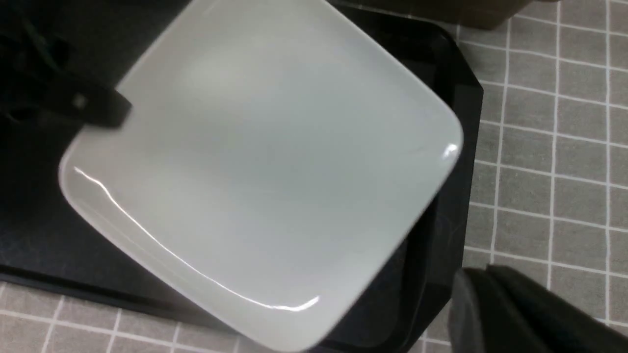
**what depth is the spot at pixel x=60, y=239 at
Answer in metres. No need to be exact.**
around 0.37 m

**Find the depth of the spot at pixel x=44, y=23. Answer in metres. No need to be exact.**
around 0.42 m

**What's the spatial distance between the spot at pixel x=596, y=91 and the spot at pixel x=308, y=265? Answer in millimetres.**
around 332 mm

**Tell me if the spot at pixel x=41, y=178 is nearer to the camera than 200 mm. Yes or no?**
no

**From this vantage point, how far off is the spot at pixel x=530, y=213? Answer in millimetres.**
around 385 mm

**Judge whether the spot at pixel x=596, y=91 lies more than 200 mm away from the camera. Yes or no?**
yes

